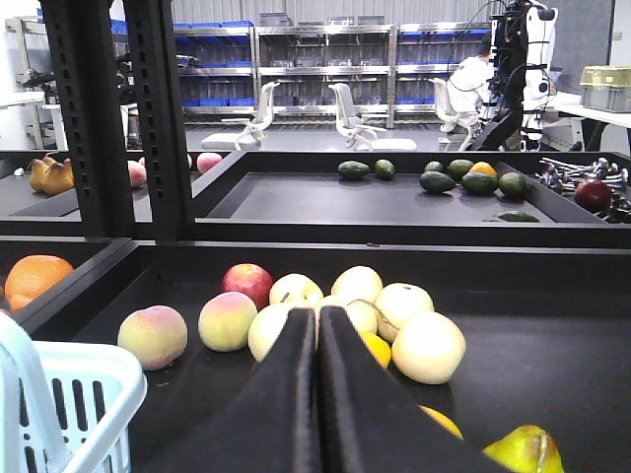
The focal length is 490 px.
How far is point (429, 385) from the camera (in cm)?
55.6
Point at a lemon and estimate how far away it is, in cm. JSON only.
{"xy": [382, 347], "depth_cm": 55.1}
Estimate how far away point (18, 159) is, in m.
1.643
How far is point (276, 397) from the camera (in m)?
0.077
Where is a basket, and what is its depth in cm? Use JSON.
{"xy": [71, 396], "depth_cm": 37.6}
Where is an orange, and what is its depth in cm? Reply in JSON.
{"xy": [35, 273], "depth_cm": 69.4}
